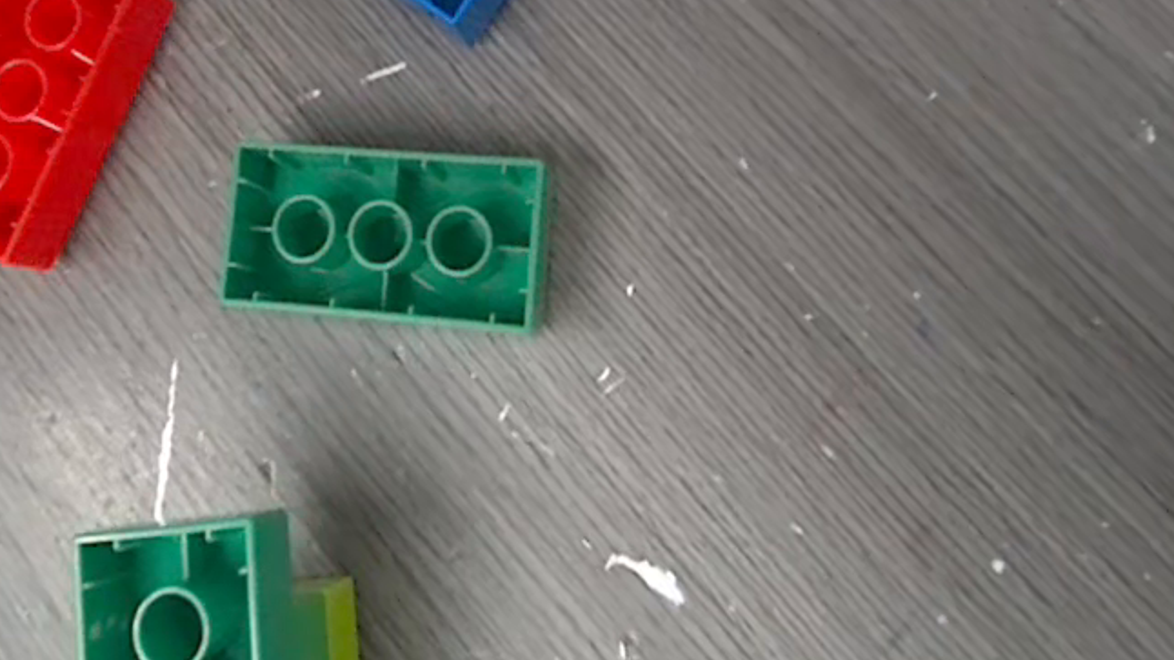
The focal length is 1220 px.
If the arm reached for the image centre instead of the green square brick @ [369, 233], which way would it be off from the green square brick @ [369, 233], left or right?
right
Would the right arm have the shorter reach to the green square brick @ [369, 233], if arms stood at the photo's left and right edges?
no
